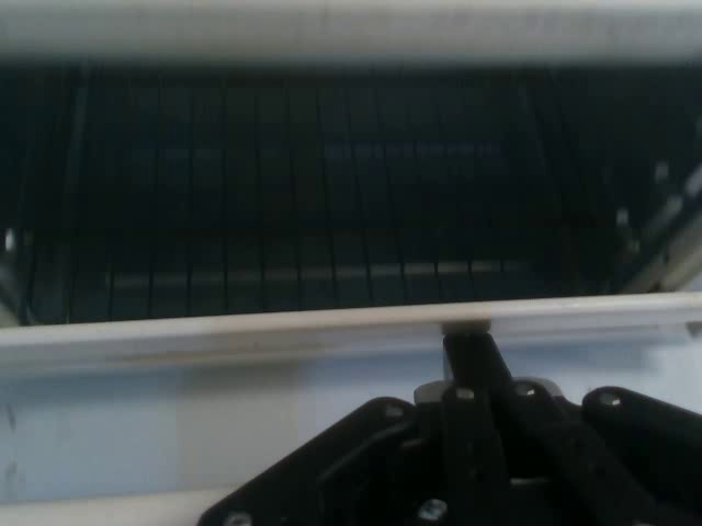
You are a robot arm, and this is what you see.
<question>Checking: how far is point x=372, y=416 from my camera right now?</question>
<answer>It's roughly 0.129m from the lens.</answer>
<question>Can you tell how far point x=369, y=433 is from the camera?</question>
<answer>Close to 0.123m.</answer>
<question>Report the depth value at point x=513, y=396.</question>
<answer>Looks like 0.134m.</answer>
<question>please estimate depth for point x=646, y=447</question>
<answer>Roughly 0.127m from the viewpoint.</answer>
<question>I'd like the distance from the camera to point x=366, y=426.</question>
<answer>Roughly 0.125m from the viewpoint.</answer>
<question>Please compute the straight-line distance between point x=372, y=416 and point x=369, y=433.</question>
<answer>0.006m or so.</answer>
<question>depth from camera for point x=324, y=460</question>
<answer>It's about 0.115m away.</answer>
